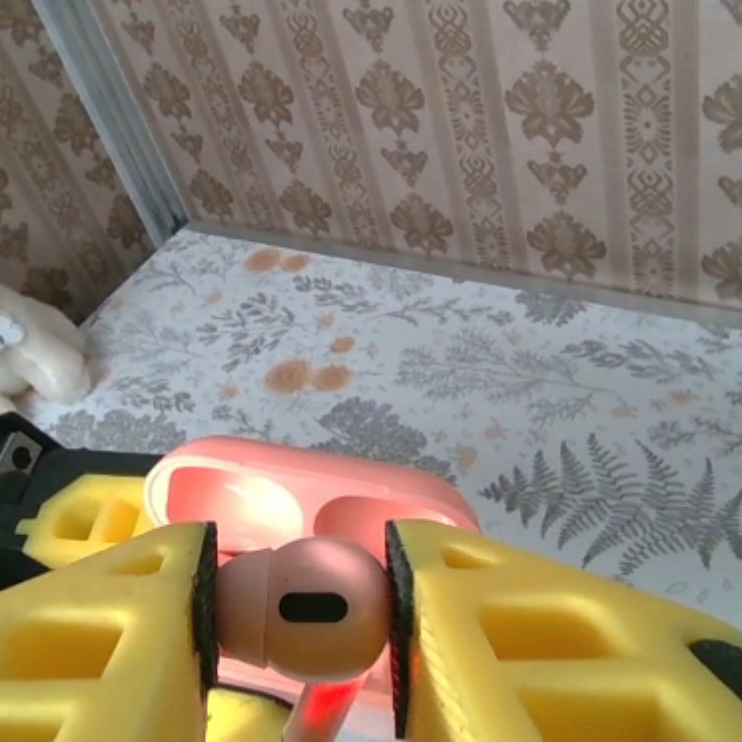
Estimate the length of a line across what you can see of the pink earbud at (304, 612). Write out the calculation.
Actual span ≈ 1.5 cm
Opposite edges: (304, 539), (304, 681)
Span in the image = 681 − 539 = 142 px
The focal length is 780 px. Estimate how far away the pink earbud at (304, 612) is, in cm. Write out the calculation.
Depth = focal length × actual span / span in the image = 780 × 1.5 / 142 = 8.2 cm
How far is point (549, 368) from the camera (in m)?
0.595
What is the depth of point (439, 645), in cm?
6.4
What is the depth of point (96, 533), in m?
0.165
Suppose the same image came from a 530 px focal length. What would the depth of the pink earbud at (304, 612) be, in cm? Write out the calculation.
Depth = focal length × actual span / span in the image = 530 × 1.5 / 142 = 5.6 cm
